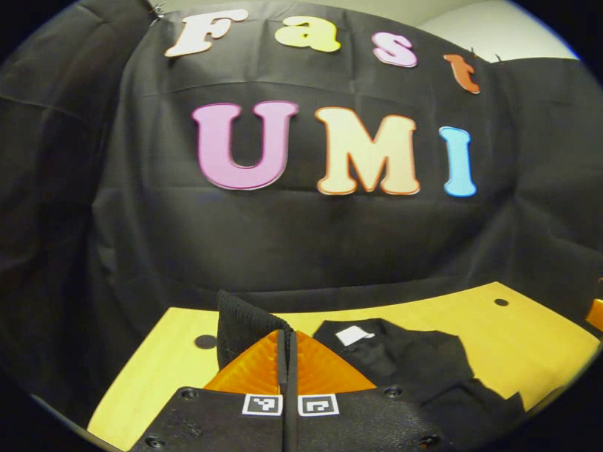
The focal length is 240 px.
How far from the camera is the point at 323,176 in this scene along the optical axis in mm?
614

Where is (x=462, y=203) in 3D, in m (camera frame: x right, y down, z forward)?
(0.558, -0.084, 0.665)

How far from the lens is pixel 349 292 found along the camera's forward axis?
722 mm

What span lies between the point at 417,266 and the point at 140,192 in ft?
3.15

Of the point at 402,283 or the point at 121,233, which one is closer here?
the point at 121,233

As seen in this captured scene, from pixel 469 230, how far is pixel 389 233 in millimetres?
347

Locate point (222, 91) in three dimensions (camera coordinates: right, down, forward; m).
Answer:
(-0.229, -0.451, 0.558)

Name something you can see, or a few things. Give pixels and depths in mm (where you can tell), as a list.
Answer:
- black garment (409, 366)
- black sleeve (240, 322)
- yellow table (527, 337)
- white label (353, 334): 436 mm

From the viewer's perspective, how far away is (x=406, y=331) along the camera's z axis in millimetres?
422

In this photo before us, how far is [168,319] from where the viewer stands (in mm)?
431

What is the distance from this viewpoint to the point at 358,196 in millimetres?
633

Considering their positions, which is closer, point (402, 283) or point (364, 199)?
point (364, 199)

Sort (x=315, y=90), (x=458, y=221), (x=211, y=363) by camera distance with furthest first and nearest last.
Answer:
1. (x=458, y=221)
2. (x=315, y=90)
3. (x=211, y=363)

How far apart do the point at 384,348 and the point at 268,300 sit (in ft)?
1.36

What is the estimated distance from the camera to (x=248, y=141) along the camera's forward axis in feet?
1.94

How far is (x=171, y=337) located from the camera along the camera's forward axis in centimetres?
36.9

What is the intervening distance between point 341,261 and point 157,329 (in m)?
0.54

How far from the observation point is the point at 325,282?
0.70m
